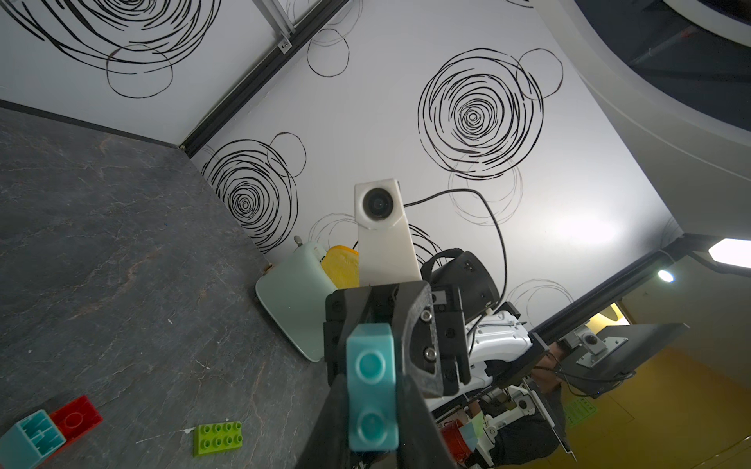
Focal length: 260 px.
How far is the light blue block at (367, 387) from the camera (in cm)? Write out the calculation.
Real size ≈ 1.4 cm
Edges: (347, 388), (395, 386)
Apparent size = √((395 − 347)² + (388 − 386)²) = 48 px
Distance = focal length × real size ÷ apparent size = 260 × 1.4 ÷ 48 = 7.6 cm
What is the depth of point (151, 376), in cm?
34.2
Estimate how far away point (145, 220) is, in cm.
48.1
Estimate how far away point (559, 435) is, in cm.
62.2
